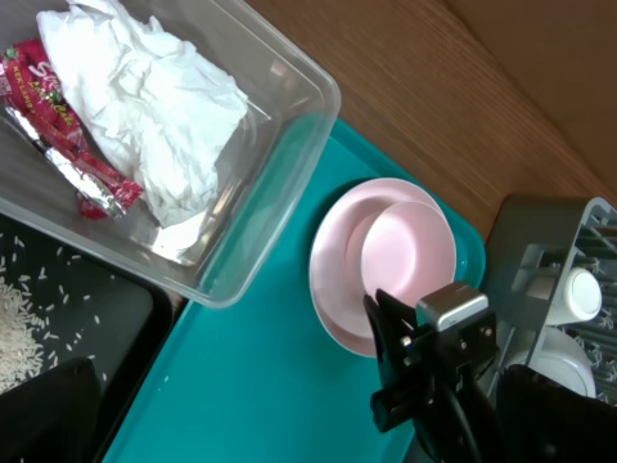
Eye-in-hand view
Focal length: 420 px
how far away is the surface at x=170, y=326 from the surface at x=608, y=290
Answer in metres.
0.641 metres

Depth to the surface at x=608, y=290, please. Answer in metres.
0.639 metres

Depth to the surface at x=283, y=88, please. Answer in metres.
0.332 metres

